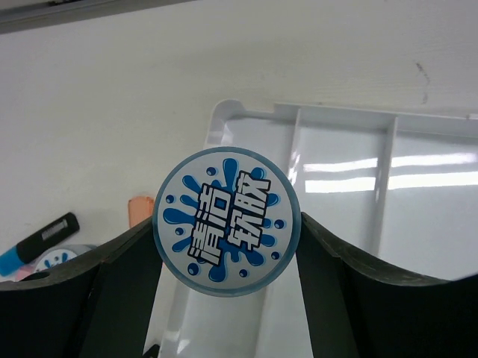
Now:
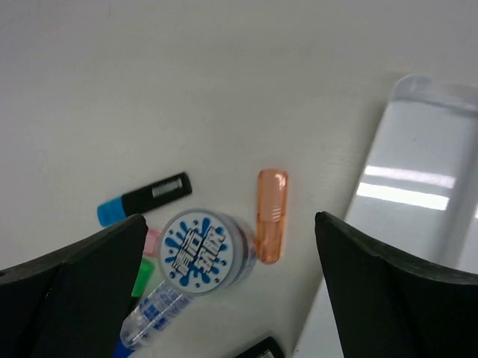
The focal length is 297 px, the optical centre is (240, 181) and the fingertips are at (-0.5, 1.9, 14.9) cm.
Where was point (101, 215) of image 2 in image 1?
[1, 266]
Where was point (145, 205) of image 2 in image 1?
[37, 249]
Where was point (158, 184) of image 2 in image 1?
[46, 228]
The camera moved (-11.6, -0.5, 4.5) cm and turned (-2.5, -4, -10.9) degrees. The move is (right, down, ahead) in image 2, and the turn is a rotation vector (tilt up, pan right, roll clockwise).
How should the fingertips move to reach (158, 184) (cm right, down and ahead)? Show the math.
Match in image 1: (46, 228)
Lens distortion: small
Without the rotation = (46, 228) rotated by (2.5, 4, 10.9) degrees = (71, 179)
Disparity in x = 71 − 158 = -87 px
Pixels from centre = 71 − 240 = -169 px
Depth = (focal length × move right − pixels from centre × move ahead) ÷ disparity = (297 × (-11.6) − (-169) × 4.5) ÷ (-87) = (-3445.2 − (-760.5)) ÷ (-87) = -2684.7 ÷ (-87) = 30.9 cm
Right of the camera = (x − centre x) × depth ÷ focal length = (158 − 240) × 30.9 ÷ 297 = -8.5 cm
Down from the camera = (y − centre y) × depth ÷ focal length = (184 − 181) × 30.9 ÷ 297 = 0.3 cm
From the fingertips = (right, down, depth) − fingertips = (-8.5, 0.3, 30.9) − (-0.5, 1.9, 14.9) = (-8.0, -1.6, 16.0) cm
Between the fingers? no
